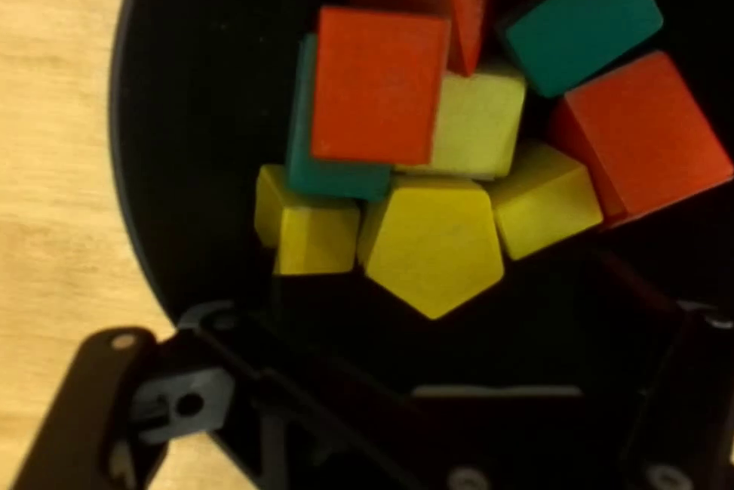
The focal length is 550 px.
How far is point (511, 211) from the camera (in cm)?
14.6
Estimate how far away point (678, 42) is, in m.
0.150
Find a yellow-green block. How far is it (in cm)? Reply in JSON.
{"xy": [431, 257], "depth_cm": 14.2}
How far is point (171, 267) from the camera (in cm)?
12.7
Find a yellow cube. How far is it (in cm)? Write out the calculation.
Location: (545, 198)
Endpoints: (494, 213), (588, 172)
Span in pixels = sqrt((588 - 494)^2 + (213 - 172)^2) = 103 px
True span ≈ 2.7 cm
Distance = focal length * true span / span in pixels = 550 * 2.7 / 103 = 14.4 cm
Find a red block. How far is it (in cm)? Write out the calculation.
Location: (628, 124)
Endpoints: (598, 77), (671, 203)
Span in pixels = sqrt((671 - 598)^2 + (203 - 77)^2) = 146 px
True span ≈ 3.6 cm
Distance = focal length * true span / span in pixels = 550 * 3.6 / 146 = 13.6 cm
